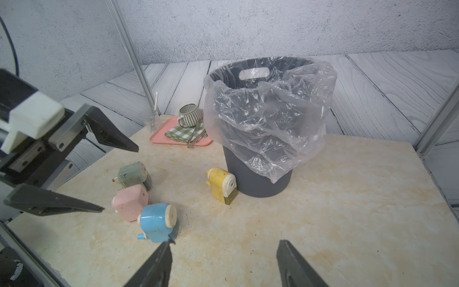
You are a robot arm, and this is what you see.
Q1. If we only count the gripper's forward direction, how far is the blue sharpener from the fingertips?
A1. ~18.0 cm.

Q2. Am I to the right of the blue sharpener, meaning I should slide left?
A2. Yes.

